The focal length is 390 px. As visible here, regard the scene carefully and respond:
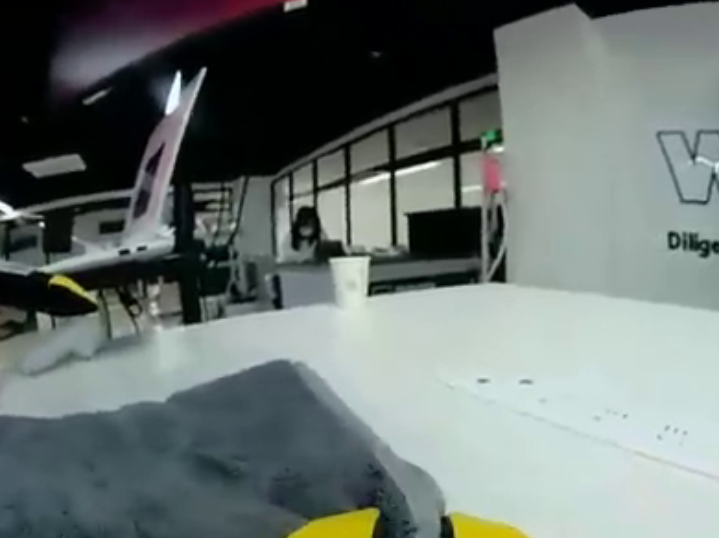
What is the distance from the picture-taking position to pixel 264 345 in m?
0.444

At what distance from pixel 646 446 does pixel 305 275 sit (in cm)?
264.4

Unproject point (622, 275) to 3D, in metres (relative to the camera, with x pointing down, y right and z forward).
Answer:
(-0.021, 1.645, 2.079)

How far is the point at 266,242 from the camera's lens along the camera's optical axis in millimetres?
5852

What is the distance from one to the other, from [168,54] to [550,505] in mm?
687

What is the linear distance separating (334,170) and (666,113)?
4.514m

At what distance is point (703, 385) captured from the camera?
0.214 metres

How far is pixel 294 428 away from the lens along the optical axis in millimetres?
154

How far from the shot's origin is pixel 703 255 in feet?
5.315

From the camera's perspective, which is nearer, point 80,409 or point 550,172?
point 80,409

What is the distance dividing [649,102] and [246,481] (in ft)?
9.011

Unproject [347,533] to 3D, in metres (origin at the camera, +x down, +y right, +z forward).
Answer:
(0.066, -0.005, 0.082)

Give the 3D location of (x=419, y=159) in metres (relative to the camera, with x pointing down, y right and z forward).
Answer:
(-1.255, 0.647, 4.280)

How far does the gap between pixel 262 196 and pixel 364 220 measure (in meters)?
1.775

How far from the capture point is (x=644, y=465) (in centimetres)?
13.7

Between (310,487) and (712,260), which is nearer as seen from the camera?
(310,487)

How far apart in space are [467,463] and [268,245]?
5.877 m

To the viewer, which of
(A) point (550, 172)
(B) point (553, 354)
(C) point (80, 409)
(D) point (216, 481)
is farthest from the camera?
(A) point (550, 172)

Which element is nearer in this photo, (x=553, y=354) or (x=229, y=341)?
(x=553, y=354)

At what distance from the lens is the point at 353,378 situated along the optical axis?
0.311 meters

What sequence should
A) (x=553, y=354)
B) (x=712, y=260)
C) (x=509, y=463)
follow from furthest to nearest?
(x=712, y=260) > (x=553, y=354) > (x=509, y=463)

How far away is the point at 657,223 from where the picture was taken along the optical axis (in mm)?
1871

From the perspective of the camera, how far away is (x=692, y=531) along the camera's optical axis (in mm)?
82
